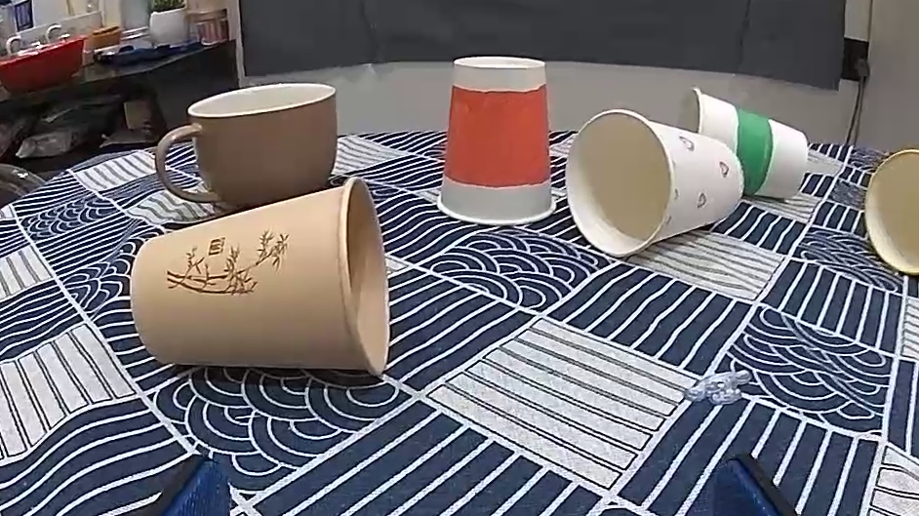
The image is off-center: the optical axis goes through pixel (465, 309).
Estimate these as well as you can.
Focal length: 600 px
Question: Determine the vector, in millimetres, from the camera's origin to the brown mug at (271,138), with components along x right, y down, z forward.
Answer: -117, -93, 339

Question: Where would the white patterned cup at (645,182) be in the camera's coordinate system (x right, y down, z forward)? Give x, y, z in millimetres.
Answer: 93, -59, 302

